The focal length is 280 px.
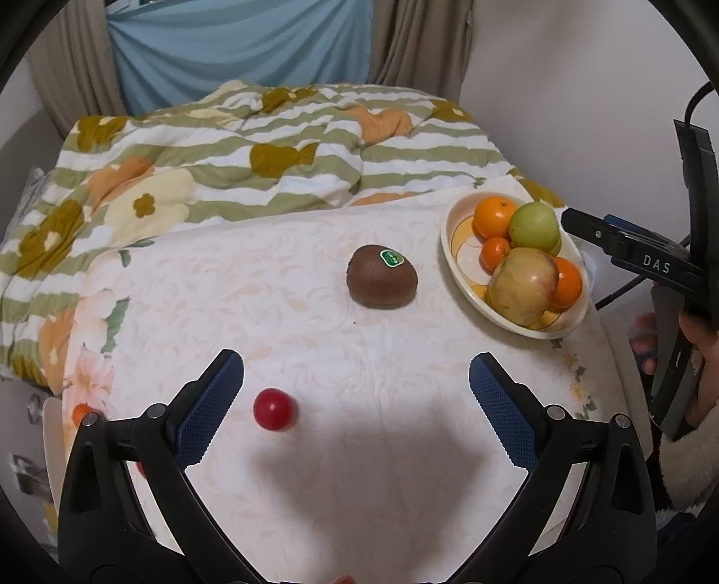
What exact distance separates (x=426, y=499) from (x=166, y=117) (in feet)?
4.011

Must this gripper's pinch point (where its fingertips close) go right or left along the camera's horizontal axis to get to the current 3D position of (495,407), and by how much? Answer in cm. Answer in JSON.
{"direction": "right", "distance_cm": 4.9}

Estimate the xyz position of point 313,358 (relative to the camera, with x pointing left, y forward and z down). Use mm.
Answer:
(37, 222, 70)

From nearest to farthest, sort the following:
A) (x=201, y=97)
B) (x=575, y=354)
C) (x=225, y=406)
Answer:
(x=225, y=406), (x=575, y=354), (x=201, y=97)

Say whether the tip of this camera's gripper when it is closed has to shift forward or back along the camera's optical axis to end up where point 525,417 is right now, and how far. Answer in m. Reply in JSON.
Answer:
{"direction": "back", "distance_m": 0.067}

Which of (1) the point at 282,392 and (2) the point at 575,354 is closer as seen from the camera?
(1) the point at 282,392

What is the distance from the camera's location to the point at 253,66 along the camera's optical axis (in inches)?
39.21

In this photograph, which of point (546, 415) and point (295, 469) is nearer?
point (546, 415)

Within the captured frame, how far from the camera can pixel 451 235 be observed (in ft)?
0.952

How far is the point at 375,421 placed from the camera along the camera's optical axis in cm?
19.6

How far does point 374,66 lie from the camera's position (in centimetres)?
107.4

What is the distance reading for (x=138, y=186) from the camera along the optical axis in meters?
0.528

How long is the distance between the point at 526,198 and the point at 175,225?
2.263ft

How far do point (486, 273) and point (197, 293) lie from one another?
30.1 centimetres

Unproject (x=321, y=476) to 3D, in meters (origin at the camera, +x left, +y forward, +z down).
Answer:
(0.028, 0.168, 0.153)

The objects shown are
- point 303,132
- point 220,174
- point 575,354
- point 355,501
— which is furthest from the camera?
point 303,132

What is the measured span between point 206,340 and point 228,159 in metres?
0.554

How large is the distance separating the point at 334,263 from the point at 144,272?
226mm

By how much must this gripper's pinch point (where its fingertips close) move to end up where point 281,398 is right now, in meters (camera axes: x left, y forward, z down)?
(0.055, 0.051, 0.054)

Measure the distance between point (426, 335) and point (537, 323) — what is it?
125 millimetres

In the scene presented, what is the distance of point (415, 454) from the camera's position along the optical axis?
18.2cm

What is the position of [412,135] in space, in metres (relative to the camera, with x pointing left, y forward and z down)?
(-0.171, 0.779, -0.438)

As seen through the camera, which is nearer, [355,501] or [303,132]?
[355,501]

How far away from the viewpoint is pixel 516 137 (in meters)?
0.836

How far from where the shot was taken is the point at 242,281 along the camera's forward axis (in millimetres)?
256

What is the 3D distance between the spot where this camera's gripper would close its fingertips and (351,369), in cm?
9.8

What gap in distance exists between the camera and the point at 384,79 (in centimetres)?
109.4
